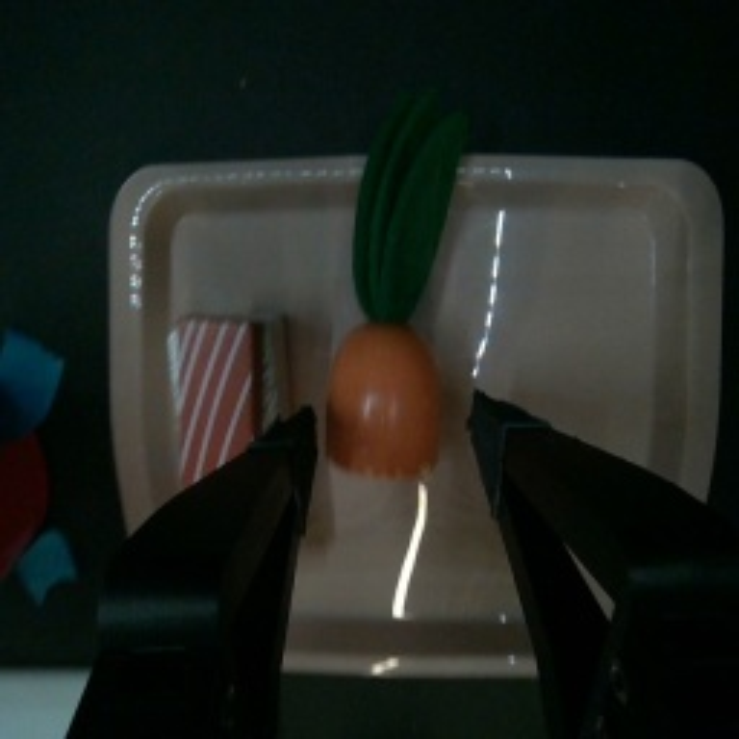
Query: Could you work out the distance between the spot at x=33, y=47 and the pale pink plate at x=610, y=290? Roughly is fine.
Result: about 26 cm
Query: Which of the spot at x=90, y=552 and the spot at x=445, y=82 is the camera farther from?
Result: the spot at x=90, y=552
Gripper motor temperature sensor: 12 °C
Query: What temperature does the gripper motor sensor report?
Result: The gripper motor sensor reports a temperature of 12 °C.
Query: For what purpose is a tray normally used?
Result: Holding or carrying items.
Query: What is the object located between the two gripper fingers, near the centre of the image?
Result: It is a toy carrot with an orange body and green leaves.
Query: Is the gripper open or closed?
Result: The gripper is open.
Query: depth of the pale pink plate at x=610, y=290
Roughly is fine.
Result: about 19 cm
